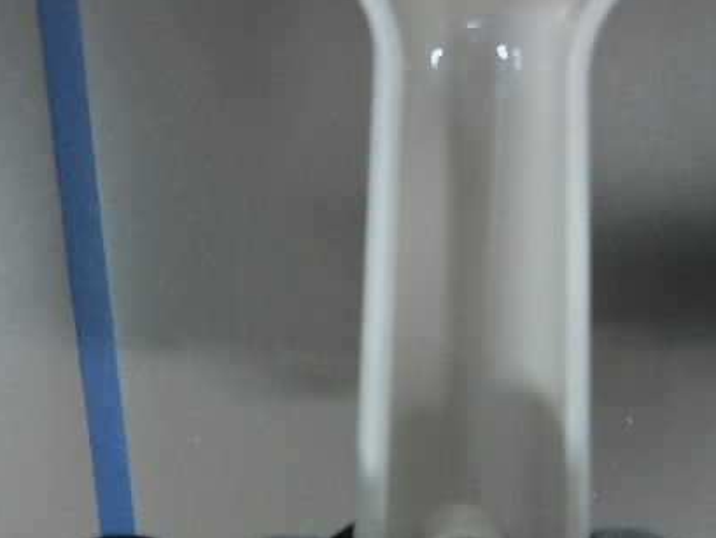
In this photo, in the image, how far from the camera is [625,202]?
0.658 feet

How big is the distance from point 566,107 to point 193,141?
0.290 ft

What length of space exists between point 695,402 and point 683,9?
0.099 meters

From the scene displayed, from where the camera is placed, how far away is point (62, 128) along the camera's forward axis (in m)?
0.202

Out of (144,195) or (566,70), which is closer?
(566,70)

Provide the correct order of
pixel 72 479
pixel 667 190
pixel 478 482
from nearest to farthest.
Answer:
pixel 478 482 < pixel 667 190 < pixel 72 479

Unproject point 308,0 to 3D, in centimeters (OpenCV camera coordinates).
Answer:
(-1.1, -6.2, 19.2)

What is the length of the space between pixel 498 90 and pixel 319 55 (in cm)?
4.6

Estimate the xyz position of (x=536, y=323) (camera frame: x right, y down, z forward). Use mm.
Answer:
(35, 11, 157)

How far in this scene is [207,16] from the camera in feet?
0.637

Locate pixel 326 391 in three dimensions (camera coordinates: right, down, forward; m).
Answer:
(-0.008, 0.032, 0.214)

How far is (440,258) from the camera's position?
16.7cm

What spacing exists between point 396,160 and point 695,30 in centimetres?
8.9

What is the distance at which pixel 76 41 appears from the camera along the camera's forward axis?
0.646ft

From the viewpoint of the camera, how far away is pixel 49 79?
199 mm

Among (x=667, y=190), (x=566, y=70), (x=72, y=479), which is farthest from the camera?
(x=72, y=479)

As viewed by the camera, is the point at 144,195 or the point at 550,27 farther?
the point at 144,195

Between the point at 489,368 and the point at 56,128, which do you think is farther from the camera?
the point at 56,128

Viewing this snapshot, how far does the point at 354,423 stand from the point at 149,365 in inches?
2.18

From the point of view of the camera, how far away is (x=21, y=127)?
0.663ft

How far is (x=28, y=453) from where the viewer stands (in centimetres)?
22.1

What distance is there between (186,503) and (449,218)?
112 millimetres

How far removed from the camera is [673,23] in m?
0.191
